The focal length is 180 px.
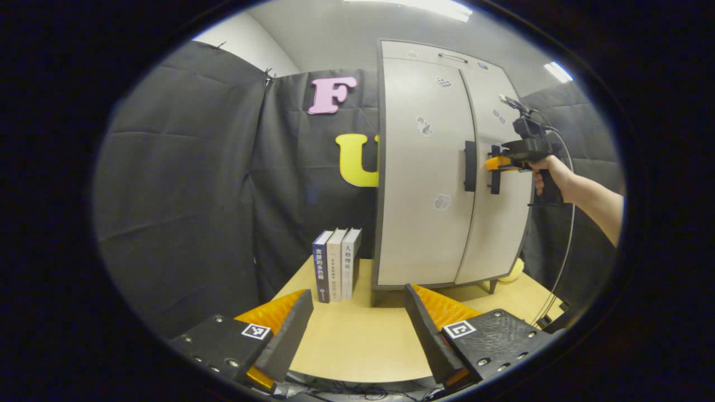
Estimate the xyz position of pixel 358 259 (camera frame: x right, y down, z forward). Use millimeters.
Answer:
(9, 280, 756)

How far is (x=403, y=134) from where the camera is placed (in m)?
0.447

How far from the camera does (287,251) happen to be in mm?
1085

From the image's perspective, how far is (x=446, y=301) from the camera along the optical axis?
0.105 m

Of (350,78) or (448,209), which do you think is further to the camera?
(350,78)

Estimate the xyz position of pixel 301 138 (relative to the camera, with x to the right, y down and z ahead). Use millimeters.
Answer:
(-344, -466, 1015)

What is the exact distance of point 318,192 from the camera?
3.427ft

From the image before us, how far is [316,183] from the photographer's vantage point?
3.412ft

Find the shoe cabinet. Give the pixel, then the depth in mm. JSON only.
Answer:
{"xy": [424, 184], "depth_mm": 464}

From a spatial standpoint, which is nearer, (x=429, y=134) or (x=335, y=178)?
(x=429, y=134)

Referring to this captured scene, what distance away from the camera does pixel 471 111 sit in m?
0.411

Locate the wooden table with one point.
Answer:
(357, 346)

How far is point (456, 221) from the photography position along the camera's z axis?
1.543 ft

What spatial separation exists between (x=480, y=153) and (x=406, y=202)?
298mm

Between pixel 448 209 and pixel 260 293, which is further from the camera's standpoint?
pixel 260 293

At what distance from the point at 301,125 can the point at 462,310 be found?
3.954ft

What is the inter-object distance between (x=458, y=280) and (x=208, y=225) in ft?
3.797

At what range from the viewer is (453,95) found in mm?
402

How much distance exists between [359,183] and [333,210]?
0.772 feet
